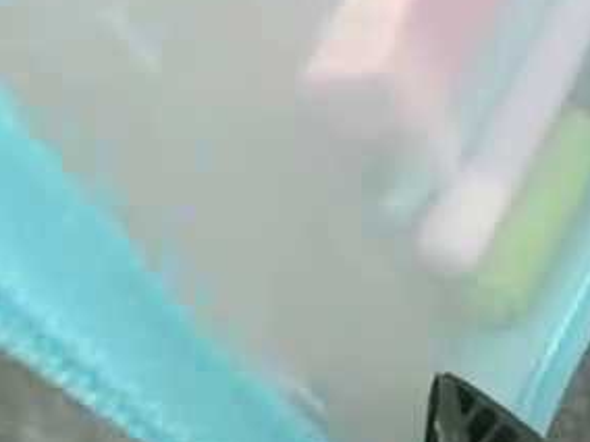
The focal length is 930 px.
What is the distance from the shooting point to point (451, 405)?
4.88 inches

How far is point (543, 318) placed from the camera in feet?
0.58

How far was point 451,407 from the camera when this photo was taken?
0.12 m

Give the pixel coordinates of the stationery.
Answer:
[512,21]

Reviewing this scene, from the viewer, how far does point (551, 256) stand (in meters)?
0.18
